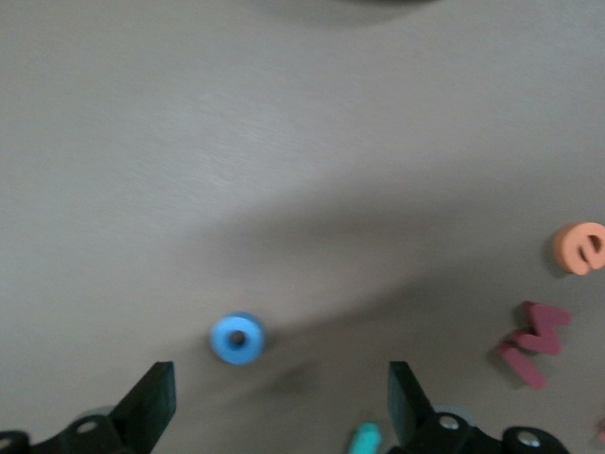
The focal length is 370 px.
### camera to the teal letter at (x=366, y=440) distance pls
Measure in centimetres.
19.1 cm.

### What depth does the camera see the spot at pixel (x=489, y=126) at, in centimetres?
18.1 cm.

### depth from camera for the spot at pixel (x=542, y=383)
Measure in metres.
0.190 m.

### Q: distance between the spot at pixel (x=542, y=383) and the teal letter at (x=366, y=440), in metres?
0.097 m.

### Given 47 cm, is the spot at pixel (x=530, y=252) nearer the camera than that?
Yes.

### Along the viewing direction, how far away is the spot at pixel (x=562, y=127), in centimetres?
18.1 cm.

